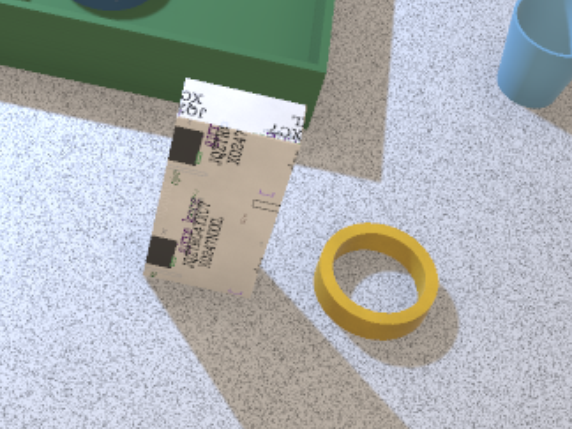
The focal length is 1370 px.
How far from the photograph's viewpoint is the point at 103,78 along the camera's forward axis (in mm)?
1168

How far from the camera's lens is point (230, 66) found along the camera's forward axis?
3.740 ft

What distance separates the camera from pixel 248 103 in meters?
0.94

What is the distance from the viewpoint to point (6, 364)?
3.278ft

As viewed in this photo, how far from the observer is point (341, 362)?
1060 mm

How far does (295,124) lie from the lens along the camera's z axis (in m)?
0.94

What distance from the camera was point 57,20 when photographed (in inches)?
44.01

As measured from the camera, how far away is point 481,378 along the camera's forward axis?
3.535ft
